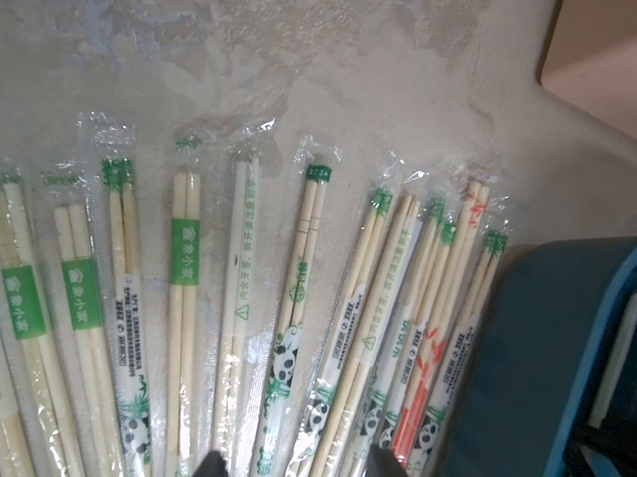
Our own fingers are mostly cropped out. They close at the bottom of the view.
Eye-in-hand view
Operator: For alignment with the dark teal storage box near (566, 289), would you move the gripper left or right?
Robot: right
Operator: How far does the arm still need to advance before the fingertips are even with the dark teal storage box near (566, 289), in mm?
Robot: 70
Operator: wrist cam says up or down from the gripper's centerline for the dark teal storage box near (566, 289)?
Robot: up
